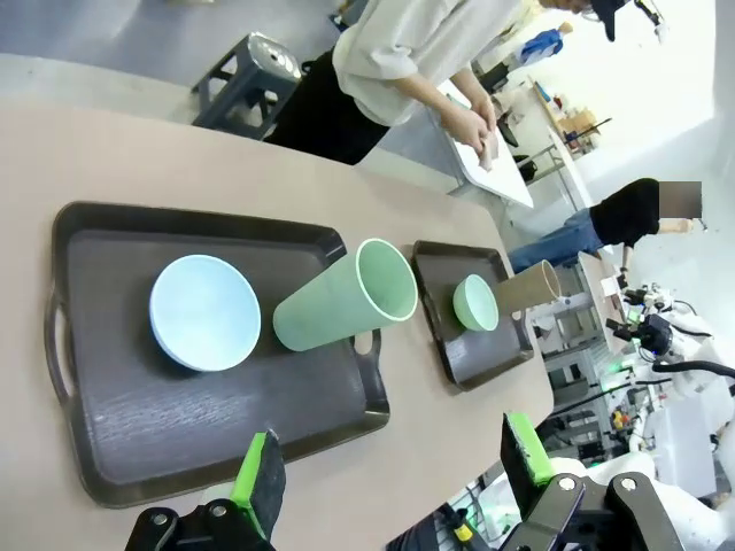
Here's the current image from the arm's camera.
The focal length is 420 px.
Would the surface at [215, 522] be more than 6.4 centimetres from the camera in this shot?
yes
